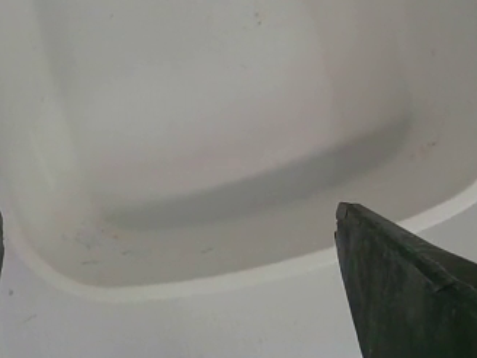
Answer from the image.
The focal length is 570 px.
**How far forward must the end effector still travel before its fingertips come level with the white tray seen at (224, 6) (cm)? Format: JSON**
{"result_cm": 22.6}

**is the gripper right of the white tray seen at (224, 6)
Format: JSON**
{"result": false}

